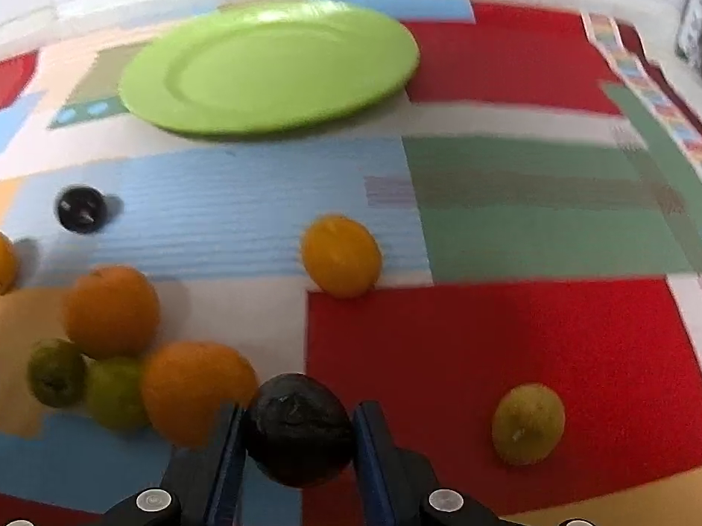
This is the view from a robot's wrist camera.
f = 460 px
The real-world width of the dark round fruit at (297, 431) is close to 2.7 cm.
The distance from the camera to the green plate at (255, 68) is 31.3 cm.
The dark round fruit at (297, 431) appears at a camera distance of 9.9 cm.
